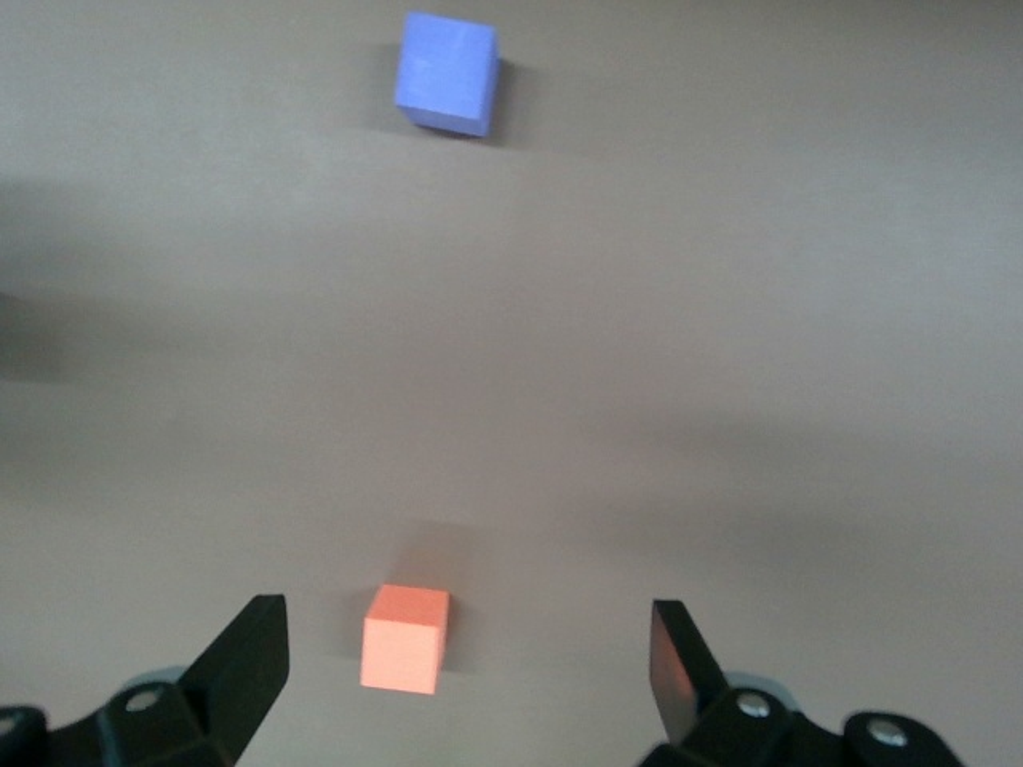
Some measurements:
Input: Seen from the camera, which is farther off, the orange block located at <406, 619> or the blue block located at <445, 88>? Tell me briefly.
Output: My answer is the orange block.
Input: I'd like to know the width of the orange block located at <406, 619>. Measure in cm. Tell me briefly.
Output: 6.7 centimetres, roughly.
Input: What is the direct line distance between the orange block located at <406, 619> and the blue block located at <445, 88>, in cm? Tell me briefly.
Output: The distance is about 40.8 centimetres.
